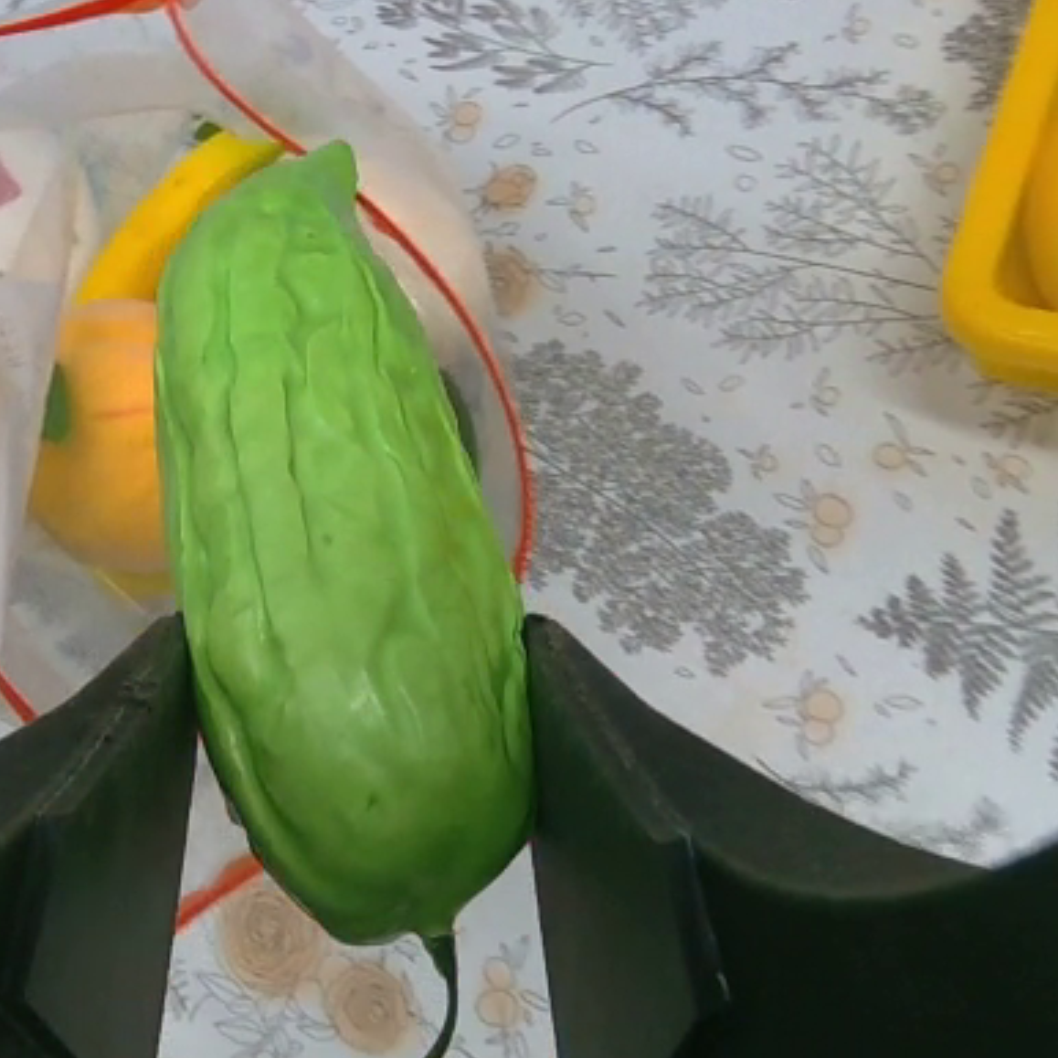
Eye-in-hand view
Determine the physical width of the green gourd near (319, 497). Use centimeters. about 4.1 cm
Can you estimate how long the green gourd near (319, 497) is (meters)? about 0.111 m
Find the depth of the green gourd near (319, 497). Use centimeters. about 13.0 cm
